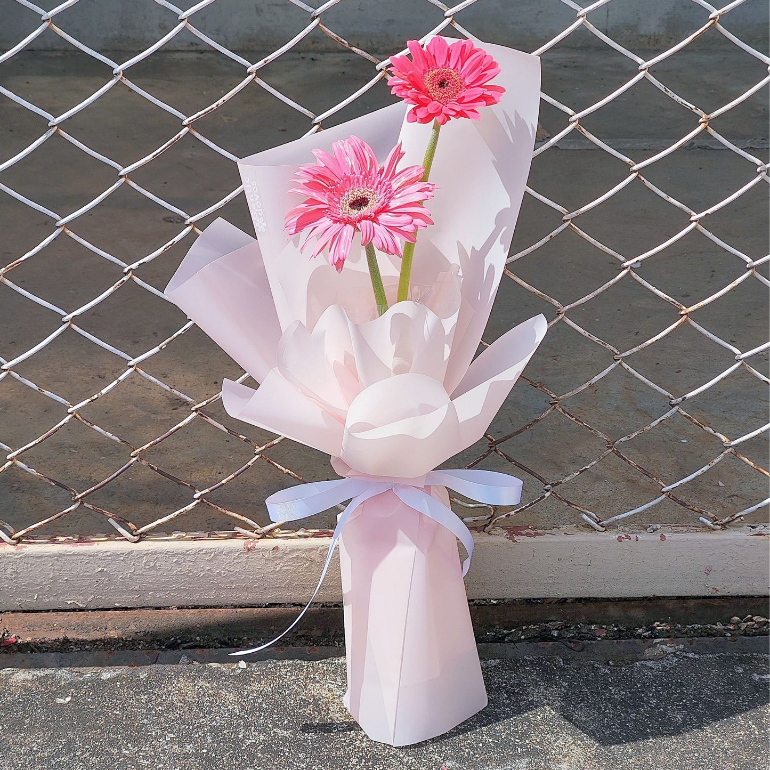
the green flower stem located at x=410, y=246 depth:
83.6 cm
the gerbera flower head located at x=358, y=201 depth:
80.2 cm
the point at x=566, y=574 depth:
108.3 cm
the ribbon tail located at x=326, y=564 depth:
90.6 cm
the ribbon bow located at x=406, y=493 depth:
88.4 cm
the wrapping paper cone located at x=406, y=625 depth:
90.2 cm
